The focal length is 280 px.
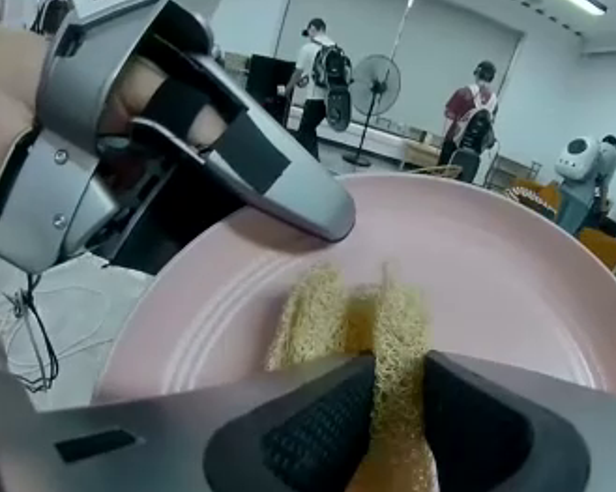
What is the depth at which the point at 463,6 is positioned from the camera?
257.3cm

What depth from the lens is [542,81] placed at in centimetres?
266.3

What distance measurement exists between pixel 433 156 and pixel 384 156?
28.39 inches

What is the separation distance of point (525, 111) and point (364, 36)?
102.51 inches

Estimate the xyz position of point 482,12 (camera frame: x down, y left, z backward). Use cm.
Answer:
(-316.5, -209.6, -252.1)

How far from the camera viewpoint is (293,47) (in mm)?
3620

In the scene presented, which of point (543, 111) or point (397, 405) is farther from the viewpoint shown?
point (543, 111)

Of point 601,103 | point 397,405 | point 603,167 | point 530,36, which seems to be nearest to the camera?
point 397,405

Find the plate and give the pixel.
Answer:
(553, 287)

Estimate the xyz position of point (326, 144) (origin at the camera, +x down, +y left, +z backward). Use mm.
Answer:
(-1444, -223, -3953)

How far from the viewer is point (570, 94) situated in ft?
8.195

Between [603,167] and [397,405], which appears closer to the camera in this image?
[397,405]

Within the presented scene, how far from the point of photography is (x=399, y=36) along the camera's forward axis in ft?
10.267

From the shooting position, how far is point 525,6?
7.365 feet

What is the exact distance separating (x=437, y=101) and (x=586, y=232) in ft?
9.046

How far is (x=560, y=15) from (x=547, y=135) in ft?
5.850

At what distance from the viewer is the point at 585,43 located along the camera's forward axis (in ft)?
6.811

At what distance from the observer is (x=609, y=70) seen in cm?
176.6
